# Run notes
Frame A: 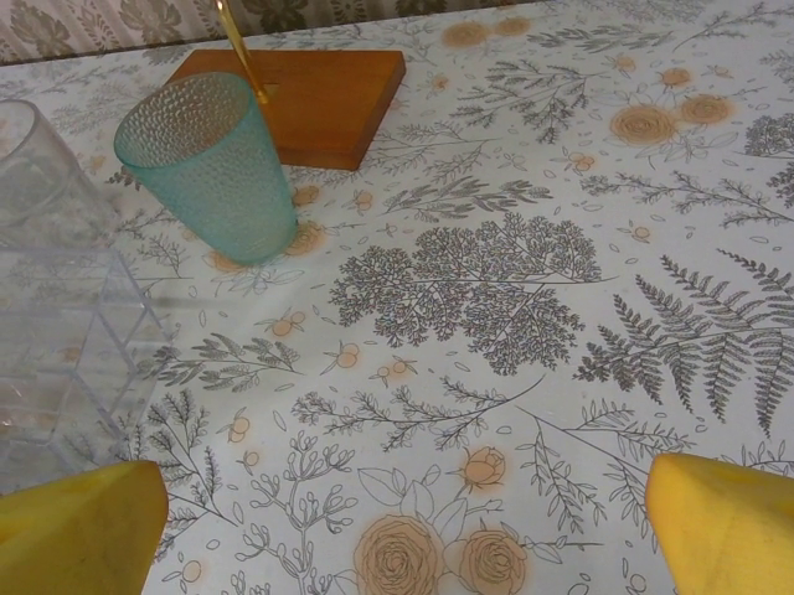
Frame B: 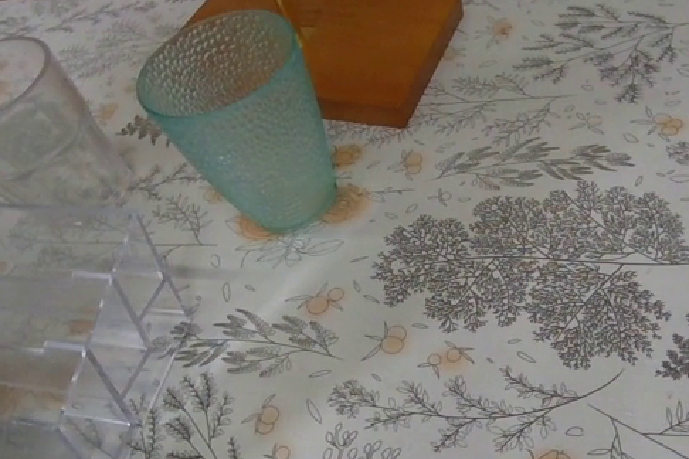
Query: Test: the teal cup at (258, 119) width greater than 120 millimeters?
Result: Nope.
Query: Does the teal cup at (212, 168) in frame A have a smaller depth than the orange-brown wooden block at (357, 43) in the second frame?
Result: Yep.
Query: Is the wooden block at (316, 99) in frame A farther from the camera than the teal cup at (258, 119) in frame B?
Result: Yep.
